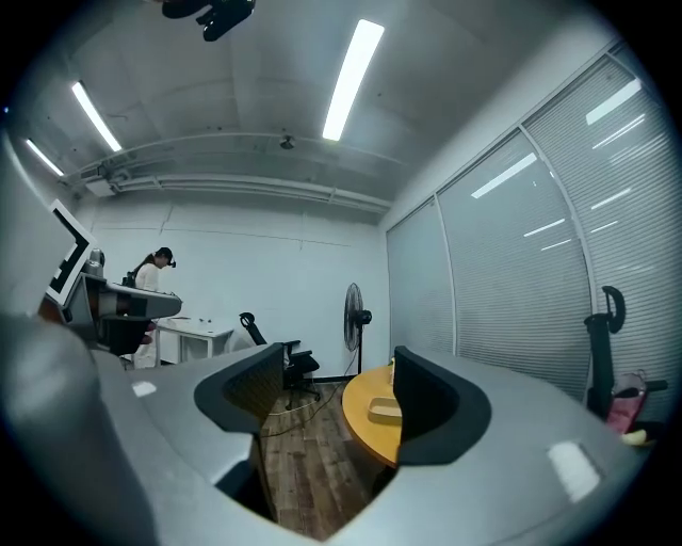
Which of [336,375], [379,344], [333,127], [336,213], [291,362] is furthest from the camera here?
[336,213]

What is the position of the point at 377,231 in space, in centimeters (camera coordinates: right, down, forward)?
(65.7, -66.0, 273.3)

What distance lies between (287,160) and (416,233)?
91.43 inches

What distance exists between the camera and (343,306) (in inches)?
90.05

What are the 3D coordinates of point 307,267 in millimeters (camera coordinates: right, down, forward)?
(-468, -38, 2289)

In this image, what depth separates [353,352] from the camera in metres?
2.17

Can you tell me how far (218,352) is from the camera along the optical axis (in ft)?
5.55

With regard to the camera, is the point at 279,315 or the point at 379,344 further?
the point at 379,344

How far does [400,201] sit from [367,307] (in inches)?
64.16

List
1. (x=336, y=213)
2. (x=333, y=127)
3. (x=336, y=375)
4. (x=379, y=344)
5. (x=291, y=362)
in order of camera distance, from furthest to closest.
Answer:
1. (x=336, y=213)
2. (x=379, y=344)
3. (x=336, y=375)
4. (x=291, y=362)
5. (x=333, y=127)

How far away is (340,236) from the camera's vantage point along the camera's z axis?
2.54 metres

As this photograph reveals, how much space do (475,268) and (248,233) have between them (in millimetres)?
2713

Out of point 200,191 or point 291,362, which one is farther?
point 200,191

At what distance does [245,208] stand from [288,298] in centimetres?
154.3

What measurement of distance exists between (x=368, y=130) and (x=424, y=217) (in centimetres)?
144.5

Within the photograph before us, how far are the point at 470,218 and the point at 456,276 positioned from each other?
52.7 centimetres

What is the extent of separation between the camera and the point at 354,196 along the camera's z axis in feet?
7.07

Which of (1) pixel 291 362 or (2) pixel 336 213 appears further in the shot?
(2) pixel 336 213

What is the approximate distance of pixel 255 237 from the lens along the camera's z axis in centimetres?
217.3

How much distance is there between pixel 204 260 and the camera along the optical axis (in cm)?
189.6

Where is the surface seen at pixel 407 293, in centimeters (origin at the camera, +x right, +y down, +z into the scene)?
(83.1, 29.6, 188.8)

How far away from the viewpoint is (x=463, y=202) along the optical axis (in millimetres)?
1192

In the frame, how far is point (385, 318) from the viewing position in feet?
7.61
